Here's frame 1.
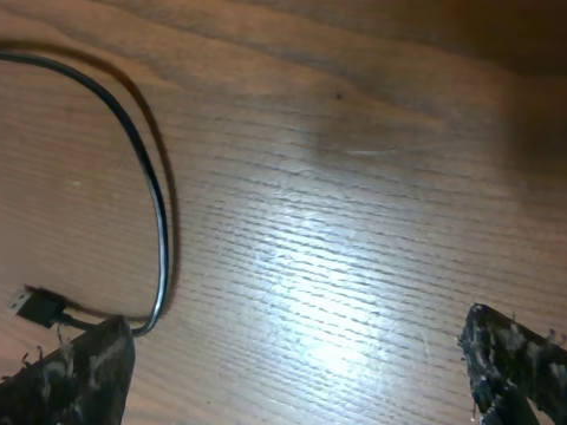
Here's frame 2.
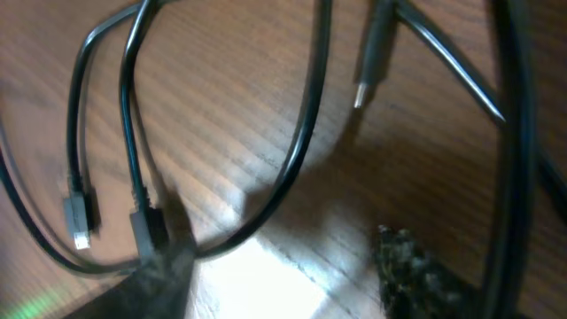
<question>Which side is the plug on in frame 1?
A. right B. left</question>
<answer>B.</answer>
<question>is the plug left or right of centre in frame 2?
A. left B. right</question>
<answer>A.</answer>
